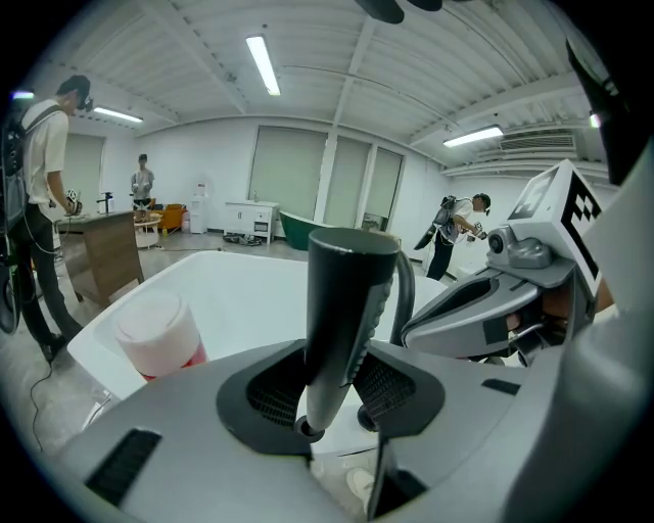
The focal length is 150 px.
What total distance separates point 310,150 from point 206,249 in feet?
9.461

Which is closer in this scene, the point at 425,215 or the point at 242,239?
the point at 242,239

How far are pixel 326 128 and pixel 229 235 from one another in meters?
3.060

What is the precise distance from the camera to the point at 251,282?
0.737 m

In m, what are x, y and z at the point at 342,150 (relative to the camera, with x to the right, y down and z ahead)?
(0.344, -2.532, 3.047)

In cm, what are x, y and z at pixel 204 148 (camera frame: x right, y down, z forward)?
(-282.6, -262.8, 251.5)

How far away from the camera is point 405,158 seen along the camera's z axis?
3.059 meters

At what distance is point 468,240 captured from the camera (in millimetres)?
2735

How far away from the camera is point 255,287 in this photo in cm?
74.3

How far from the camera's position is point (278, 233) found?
3.444 meters

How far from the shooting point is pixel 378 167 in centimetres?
320.5

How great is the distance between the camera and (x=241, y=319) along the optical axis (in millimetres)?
737

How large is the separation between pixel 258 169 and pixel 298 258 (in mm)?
2307

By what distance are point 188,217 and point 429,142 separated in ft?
18.769

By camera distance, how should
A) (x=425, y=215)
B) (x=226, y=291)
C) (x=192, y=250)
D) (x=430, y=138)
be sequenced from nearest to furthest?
1. (x=226, y=291)
2. (x=192, y=250)
3. (x=430, y=138)
4. (x=425, y=215)

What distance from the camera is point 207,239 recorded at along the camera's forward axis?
265.3 cm

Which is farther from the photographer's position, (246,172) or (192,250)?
(246,172)

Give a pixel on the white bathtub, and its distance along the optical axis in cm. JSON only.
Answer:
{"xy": [235, 275], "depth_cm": 71.5}
